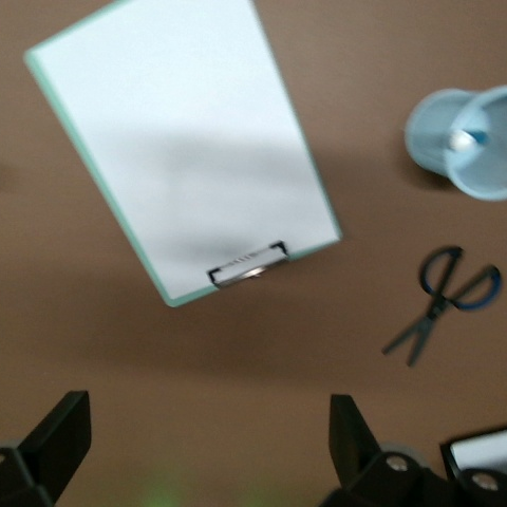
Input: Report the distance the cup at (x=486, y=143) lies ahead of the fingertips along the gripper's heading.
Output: About 0.263 meters along the axis.
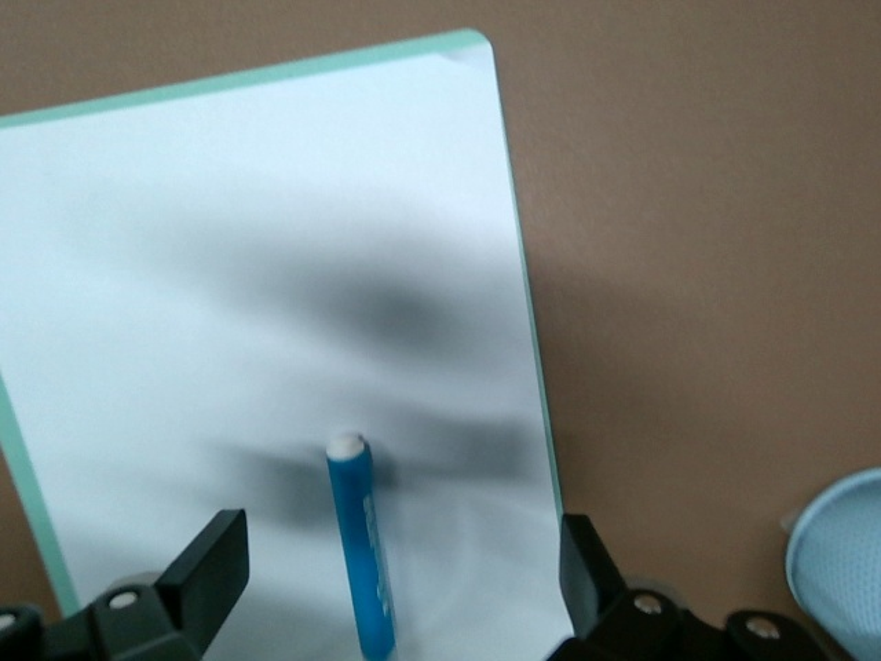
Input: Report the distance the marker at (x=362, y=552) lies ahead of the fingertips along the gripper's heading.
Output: About 0.049 meters along the axis.
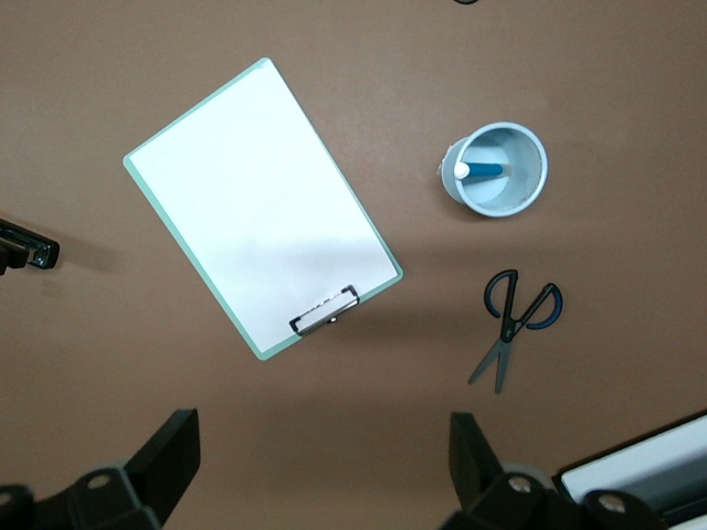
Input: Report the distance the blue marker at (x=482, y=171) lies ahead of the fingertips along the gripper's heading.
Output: About 0.314 meters along the axis.
